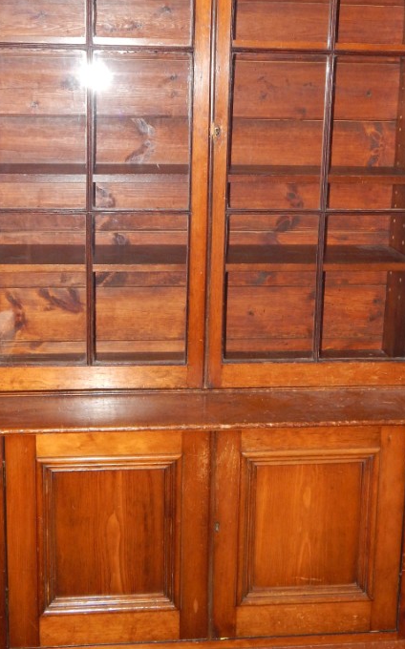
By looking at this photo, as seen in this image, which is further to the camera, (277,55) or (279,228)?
(279,228)

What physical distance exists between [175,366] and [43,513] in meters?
0.51

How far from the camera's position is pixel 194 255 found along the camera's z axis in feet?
7.22

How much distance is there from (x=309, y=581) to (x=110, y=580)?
0.54m

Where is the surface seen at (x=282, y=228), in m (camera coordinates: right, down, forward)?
(0.24, -0.29, 2.51)

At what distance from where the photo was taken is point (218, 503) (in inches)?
87.7

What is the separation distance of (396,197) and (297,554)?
41.6 inches

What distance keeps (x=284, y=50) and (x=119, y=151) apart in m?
0.58

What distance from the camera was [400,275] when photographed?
2.38m

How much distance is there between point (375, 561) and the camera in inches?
90.6

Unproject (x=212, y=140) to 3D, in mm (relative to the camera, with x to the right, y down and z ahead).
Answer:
(26, -476, 2116)

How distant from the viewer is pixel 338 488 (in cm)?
227

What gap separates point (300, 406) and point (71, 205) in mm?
904

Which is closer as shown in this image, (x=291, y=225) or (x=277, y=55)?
(x=277, y=55)

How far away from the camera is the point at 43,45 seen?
2.03 metres

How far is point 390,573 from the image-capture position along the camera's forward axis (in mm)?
2313

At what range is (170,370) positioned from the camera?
2.27 meters

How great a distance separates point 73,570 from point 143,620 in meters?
0.24

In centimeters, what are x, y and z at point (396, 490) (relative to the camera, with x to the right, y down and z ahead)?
(53, 45, 226)

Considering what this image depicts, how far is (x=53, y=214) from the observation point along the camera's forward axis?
2211 mm
